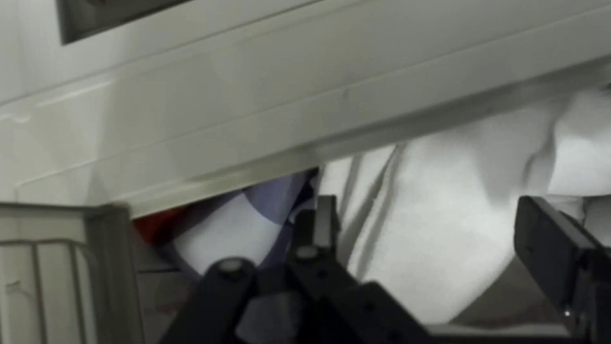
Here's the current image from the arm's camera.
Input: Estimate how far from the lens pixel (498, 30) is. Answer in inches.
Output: Roughly 5.2 inches.
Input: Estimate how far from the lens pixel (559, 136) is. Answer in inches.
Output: Roughly 6.7 inches.
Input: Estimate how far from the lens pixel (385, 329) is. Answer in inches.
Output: Roughly 3.4 inches.
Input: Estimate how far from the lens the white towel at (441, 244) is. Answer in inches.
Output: Roughly 7.3 inches.
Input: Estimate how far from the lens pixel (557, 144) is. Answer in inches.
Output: Roughly 6.8 inches.
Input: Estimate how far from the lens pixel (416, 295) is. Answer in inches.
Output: Roughly 7.8 inches.
